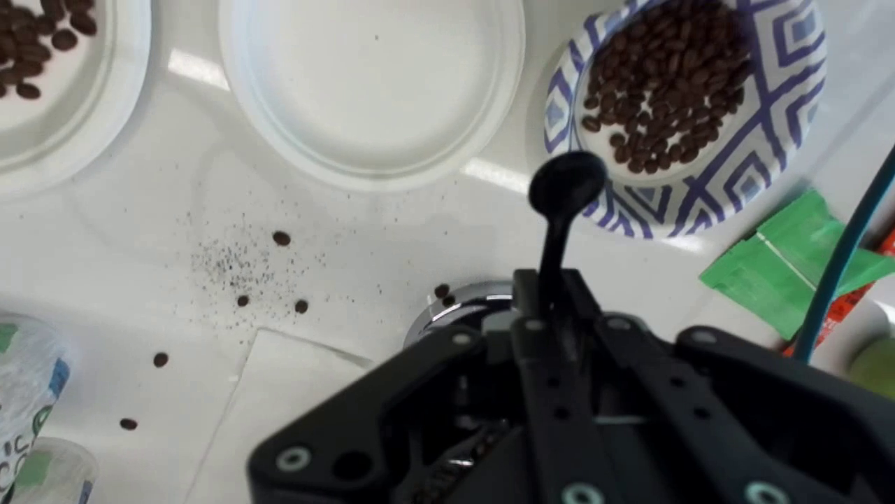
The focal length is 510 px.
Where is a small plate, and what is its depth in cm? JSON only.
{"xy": [378, 84], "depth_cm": 27.5}
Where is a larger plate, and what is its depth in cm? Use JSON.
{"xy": [29, 48], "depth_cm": 24.5}
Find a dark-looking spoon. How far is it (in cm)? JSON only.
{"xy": [568, 184], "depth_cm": 14.2}
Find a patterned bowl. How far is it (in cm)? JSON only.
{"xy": [665, 84], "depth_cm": 29.0}
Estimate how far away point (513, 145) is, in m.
0.303
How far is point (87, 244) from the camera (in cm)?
29.9
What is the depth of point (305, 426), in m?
0.092
